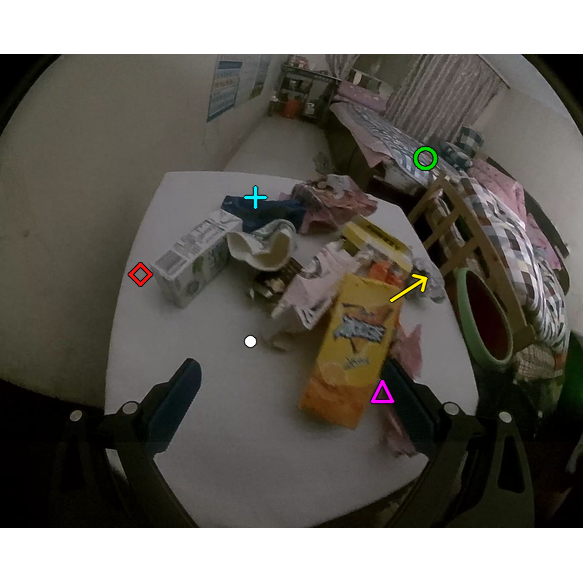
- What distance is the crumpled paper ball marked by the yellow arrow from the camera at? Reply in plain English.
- I'd say 0.298 m.
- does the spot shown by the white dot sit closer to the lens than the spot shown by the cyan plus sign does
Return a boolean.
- true
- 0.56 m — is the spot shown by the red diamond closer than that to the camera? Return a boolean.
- true
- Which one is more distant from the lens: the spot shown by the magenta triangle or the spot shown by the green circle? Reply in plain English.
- That would be the spot shown by the green circle.
